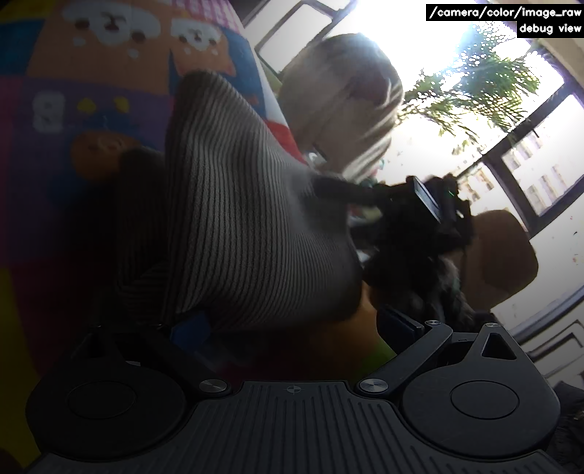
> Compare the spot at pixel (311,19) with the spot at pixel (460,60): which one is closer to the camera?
The spot at pixel (460,60)
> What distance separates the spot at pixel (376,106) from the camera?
3.2 ft
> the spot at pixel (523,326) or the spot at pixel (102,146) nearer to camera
The spot at pixel (102,146)
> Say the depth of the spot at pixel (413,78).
5.6 ft
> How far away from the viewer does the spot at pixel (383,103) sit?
3.1 ft
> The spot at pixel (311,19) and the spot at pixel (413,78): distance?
5.2 ft
